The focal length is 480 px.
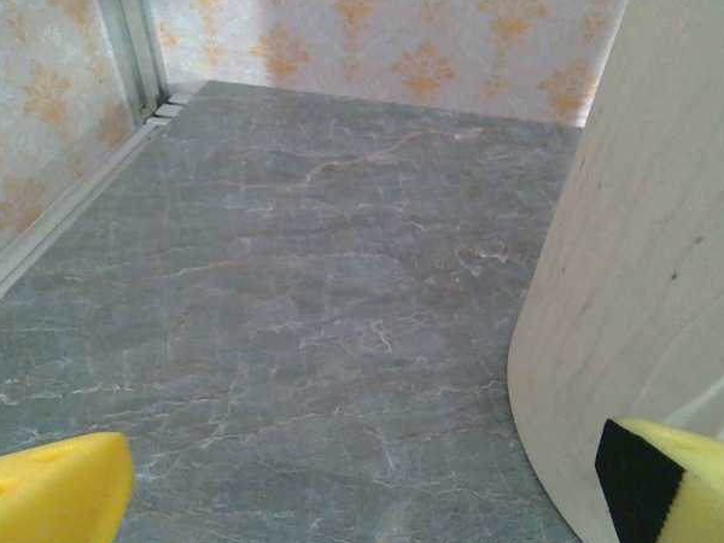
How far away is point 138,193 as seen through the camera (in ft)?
1.16

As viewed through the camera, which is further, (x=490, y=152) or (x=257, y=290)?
(x=490, y=152)

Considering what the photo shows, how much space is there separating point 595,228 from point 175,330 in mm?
217

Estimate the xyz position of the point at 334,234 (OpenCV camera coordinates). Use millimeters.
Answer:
(-19, -26, 332)

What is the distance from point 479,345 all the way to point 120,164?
0.32 meters

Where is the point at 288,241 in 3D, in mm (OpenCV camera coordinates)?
(-50, -20, 324)

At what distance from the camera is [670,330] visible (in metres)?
0.12

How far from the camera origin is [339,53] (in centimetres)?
46.2

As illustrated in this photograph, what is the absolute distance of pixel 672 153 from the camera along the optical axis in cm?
11.8

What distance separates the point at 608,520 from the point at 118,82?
0.53 metres

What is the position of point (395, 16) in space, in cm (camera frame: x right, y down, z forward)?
(3.0, -23.4, 43.1)

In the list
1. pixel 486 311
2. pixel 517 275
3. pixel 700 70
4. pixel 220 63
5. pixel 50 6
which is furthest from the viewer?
pixel 220 63

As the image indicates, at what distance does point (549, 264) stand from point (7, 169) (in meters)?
0.39

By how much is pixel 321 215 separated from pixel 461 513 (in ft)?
0.71

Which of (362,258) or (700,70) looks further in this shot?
(362,258)

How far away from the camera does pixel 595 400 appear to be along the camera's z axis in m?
0.16

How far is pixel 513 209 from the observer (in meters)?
0.37

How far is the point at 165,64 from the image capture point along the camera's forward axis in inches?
19.52

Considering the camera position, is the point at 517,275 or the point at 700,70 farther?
the point at 517,275

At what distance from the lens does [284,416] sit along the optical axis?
0.23 m

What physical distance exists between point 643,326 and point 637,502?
66 millimetres

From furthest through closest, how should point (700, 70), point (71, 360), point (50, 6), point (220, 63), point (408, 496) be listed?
point (220, 63), point (50, 6), point (71, 360), point (408, 496), point (700, 70)

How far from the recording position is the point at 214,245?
0.32 m
